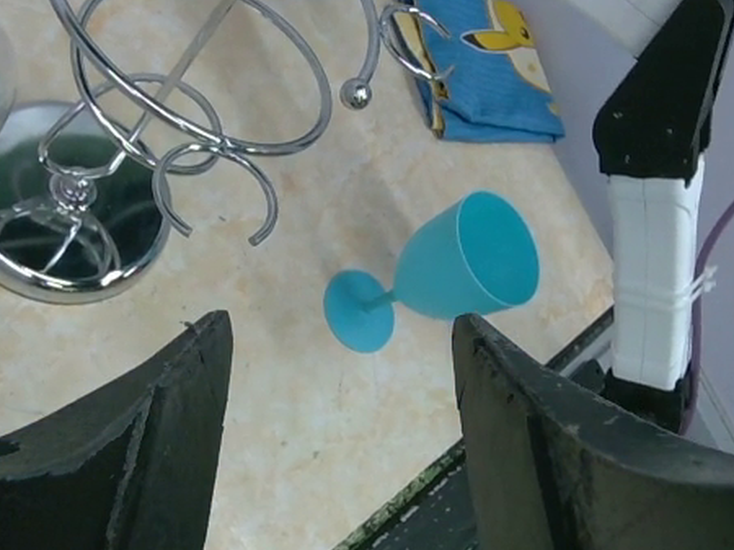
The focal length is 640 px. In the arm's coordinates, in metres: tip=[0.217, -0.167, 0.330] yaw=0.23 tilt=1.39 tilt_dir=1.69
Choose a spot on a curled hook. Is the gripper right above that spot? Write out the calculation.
Curled hook: pixel (209, 147)
Spot straight below the gripper: (75, 483)
Offset right in the image ≈ -0.014 m, ignoring height (the point only appears right of the landing spot because of the viewpoint)
Offset up in the image ≈ 0.100 m
Image right, in the arm's axes = (cos(yaw), sin(yaw)) = (cos(0.23), sin(0.23)) = (0.974, 0.228)
Image up, in the arm's axes = (-sin(yaw), cos(yaw)) = (-0.228, 0.974)
Move = offset right * image right + offset up * image up = -0.014 * (0.974, 0.228) + 0.100 * (-0.228, 0.974) = (-0.036, 0.094) m
Target = tip + move = (0.217, -0.167) + (-0.036, 0.094) = (0.181, -0.073) m
Length of the move = sqrt((-0.036)^2 + 0.094^2) = 0.101 m
Lined up (within 0.02 m)? 0.101 >= 0.02, so no
